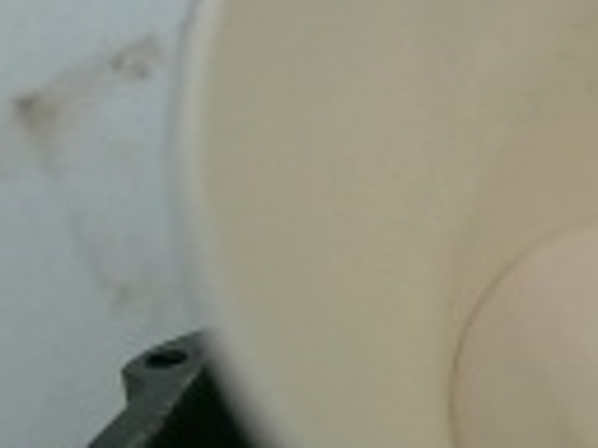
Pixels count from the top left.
Prompt: Please determine whether the surface at (x=534, y=268) is closer to the camera than the surface at (x=11, y=109). Reply YES or NO.
Response: YES

Prompt: How far off is the surface at (x=179, y=21) from whoever took this picture (cm)? Round it. Just the number.
Response: 17

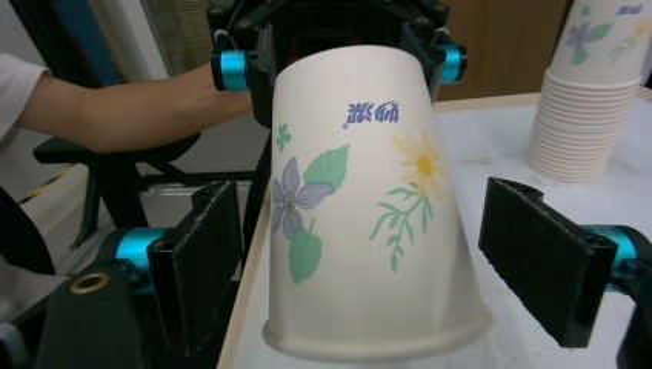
Prompt: Please determine whether the surface at (x=306, y=169) is closer to the camera than the surface at (x=109, y=186). Reply YES or NO.
Response: YES

Prompt: How far off is the surface at (x=188, y=189) from whoever took this picture (cm)? Round it. Just the number.
Response: 157

